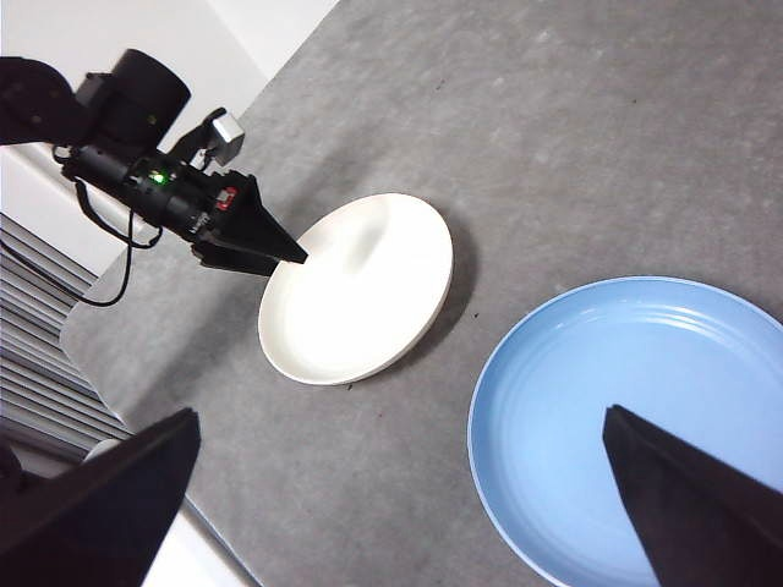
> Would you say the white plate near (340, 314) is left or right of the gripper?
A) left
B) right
A)
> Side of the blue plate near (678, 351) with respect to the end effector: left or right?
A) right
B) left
A)
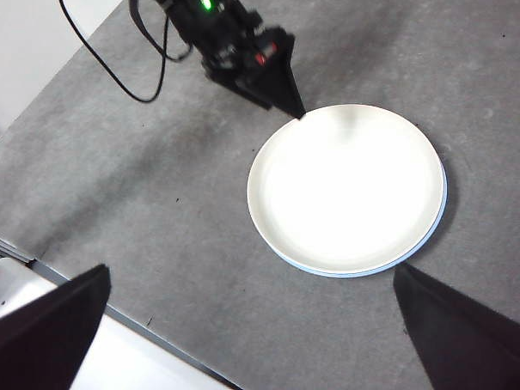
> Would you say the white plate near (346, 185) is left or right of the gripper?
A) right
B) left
A)
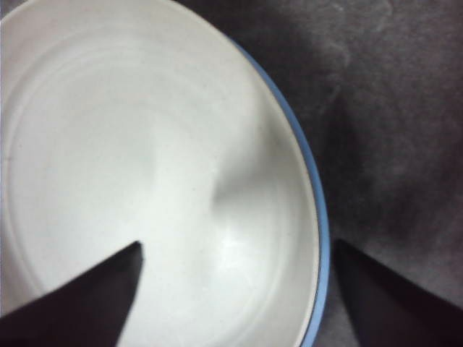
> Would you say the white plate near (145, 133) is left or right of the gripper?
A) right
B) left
B)
